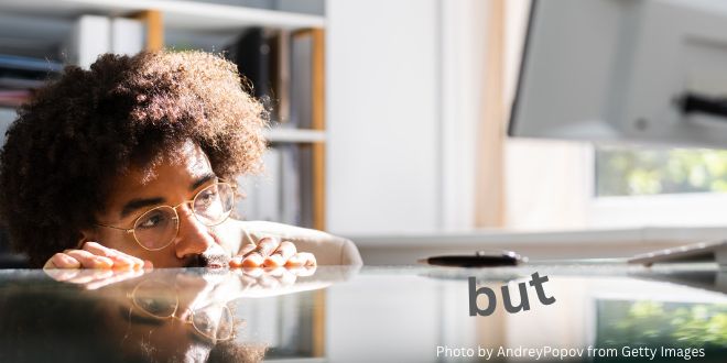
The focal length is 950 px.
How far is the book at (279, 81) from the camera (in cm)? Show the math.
Opposite edges: (280, 29), (280, 123)
Real size ≈ 29.4 cm
Size in pixels = 123 - 29 = 94 px
Depth = focal length · real size / size in pixels = 950 · 29.4 / 94 = 297.1 cm
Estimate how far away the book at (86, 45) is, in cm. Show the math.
Opposite edges: (86, 14), (86, 68)
Real size ≈ 15.4 cm
Size in pixels = 68 - 14 = 54 px
Depth = focal length · real size / size in pixels = 950 · 15.4 / 54 = 270.9 cm
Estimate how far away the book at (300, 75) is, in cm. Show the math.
Opposite edges: (301, 35), (301, 127)
Real size ≈ 29.9 cm
Size in pixels = 127 - 35 = 92 px
Depth = focal length · real size / size in pixels = 950 · 29.9 / 92 = 308.8 cm
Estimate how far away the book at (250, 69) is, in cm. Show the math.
Opposite edges: (232, 42), (274, 115)
Real size ≈ 26.2 cm
Size in pixels = √((274 - 232)² + (115 - 42)²) = 84 px
Depth = focal length · real size / size in pixels = 950 · 26.2 / 84 = 296.3 cm
